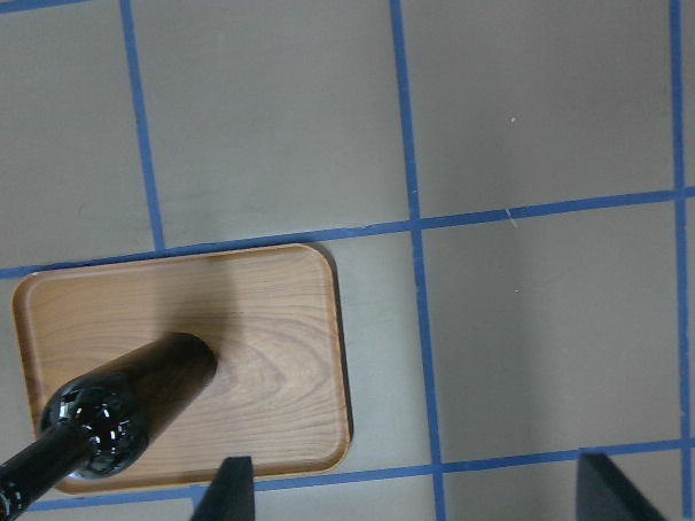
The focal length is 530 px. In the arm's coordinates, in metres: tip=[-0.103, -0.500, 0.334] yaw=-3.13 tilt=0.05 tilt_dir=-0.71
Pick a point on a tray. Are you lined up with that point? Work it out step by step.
Tray: pixel (273, 406)
Going straight down, the gripper lands at: (400, 309)
Offset right in the image ≈ -0.124 m
Offset up in the image ≈ -0.094 m
Image right, in the arm's axes = (cos(yaw), sin(yaw)) = (cos(-3.13), sin(-3.13)) = (-1.000, -0.012)
Image up, in the arm's axes = (-sin(yaw), cos(yaw)) = (0.012, -1.000)
Move = offset right * image right + offset up * image up = -0.124 * (-1.000, -0.012) + (-0.094) * (0.012, -1.000) = (0.123, 0.095) m
Target = tip + move = (-0.103, -0.500) + (0.123, 0.095) = (0.020, -0.405) m
Length of the move = sqrt(0.123^2 + 0.095^2) = 0.155 m
Lined up (within 0.02 m)? 0.155 >= 0.02, so no
